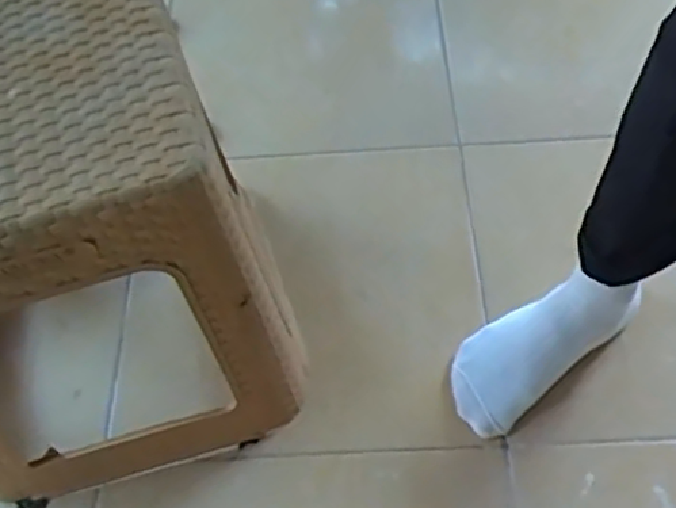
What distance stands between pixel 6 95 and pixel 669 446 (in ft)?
2.253

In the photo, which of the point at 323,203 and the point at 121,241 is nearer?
the point at 121,241

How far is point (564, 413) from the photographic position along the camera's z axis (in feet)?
2.744

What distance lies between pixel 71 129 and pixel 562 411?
1.785 feet

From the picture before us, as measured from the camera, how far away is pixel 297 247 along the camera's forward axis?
0.971m

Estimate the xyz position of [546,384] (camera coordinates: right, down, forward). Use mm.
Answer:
(210, 131, 834)

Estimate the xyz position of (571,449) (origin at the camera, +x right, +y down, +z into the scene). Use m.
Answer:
(0.229, 0.192, 0.816)

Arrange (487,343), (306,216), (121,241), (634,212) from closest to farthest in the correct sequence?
1. (121,241)
2. (634,212)
3. (487,343)
4. (306,216)

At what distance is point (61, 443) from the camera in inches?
34.14

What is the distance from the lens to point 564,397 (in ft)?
2.770

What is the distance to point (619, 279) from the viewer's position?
0.782 meters

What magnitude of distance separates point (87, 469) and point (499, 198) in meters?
0.548

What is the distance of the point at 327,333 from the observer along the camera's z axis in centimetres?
92.2

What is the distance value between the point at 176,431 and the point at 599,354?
440mm

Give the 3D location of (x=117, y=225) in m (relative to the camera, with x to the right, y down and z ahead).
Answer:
(-0.155, -0.020, 0.577)

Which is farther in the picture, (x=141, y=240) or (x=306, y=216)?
(x=306, y=216)

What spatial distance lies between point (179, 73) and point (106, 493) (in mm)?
426

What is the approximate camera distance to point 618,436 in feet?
2.707

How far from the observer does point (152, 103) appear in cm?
61.6

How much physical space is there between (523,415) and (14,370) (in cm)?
52.4

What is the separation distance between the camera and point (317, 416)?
2.810 feet

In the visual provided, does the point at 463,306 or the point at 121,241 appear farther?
the point at 463,306

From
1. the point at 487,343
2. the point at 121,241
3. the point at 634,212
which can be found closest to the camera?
the point at 121,241
